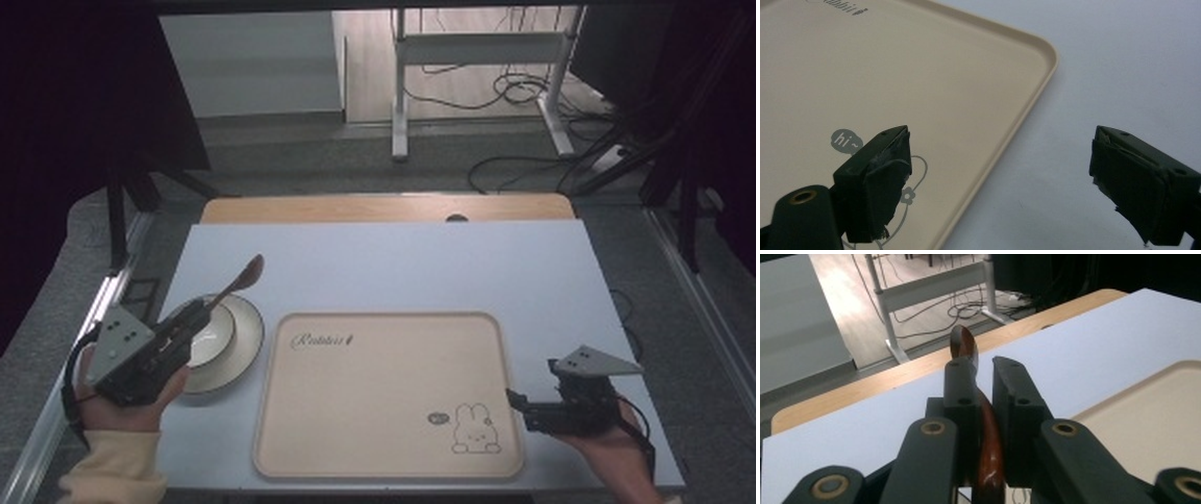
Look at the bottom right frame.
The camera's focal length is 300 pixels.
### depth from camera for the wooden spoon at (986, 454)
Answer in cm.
Roughly 8.7 cm from the viewpoint.

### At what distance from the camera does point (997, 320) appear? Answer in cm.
Estimated at 223.1 cm.

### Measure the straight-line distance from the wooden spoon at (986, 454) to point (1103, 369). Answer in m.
Somewhere around 0.430 m.

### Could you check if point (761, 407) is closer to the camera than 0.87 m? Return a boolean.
False

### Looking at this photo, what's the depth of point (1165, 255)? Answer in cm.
Point (1165, 255) sits about 135.0 cm away.

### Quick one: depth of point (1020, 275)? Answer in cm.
About 218.5 cm from the camera.

